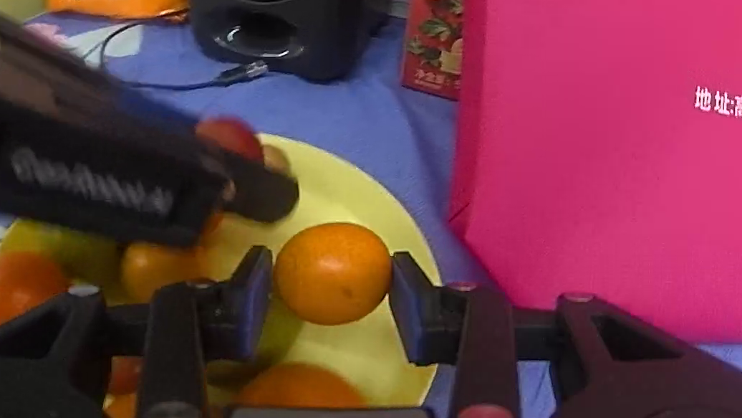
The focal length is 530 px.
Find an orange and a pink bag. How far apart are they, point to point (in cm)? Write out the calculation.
Orange: at (331, 272), depth ~ 12.4 cm
Pink bag: at (677, 136), depth ~ 16.8 cm
Gap in the image plane ~ 13.4 cm
Depth gap = 16.8 - 12.4 = 4.4 cm
Straight-line distance = sqrt(gap in the image plane**2 + depth gap**2) = sqrt(13.4**2 + 4.4**2) = 14.1 cm
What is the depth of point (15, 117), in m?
0.07
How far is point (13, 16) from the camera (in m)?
0.40
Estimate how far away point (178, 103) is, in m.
0.31
